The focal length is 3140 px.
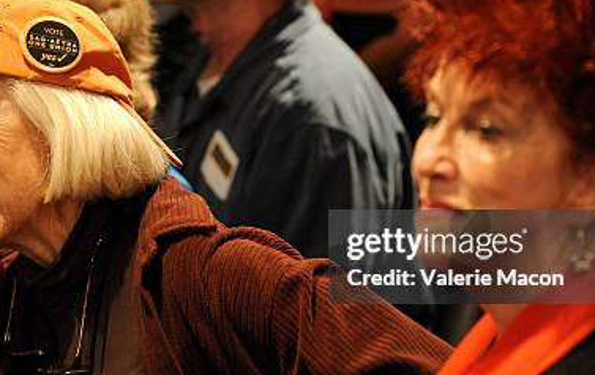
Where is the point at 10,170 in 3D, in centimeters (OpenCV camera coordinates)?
(-39, -2, 424)

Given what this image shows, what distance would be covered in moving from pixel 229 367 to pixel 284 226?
127cm

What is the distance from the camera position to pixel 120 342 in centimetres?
422

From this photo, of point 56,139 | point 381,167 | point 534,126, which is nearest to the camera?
point 534,126

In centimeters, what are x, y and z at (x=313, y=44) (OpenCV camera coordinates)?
(3, -26, 575)

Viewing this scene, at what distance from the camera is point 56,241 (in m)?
4.32

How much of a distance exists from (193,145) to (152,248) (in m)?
1.67

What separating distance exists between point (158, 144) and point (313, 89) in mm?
1216

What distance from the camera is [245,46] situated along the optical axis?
600 cm

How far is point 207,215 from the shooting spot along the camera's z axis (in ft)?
13.9

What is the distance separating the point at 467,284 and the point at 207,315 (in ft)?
1.68

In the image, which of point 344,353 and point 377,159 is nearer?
point 344,353

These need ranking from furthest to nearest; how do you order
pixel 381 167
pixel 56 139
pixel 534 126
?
1. pixel 381 167
2. pixel 56 139
3. pixel 534 126

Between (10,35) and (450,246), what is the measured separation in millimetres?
895

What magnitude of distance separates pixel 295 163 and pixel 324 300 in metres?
1.48

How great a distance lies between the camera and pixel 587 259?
3387mm

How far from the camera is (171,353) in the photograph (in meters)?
4.07

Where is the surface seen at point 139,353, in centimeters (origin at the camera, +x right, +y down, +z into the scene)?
(-21, 22, 416)

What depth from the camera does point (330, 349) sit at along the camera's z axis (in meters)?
3.88

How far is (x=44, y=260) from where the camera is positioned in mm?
4348

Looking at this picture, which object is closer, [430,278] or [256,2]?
[430,278]

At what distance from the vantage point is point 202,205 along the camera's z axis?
4297 mm

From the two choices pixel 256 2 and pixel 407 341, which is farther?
pixel 256 2
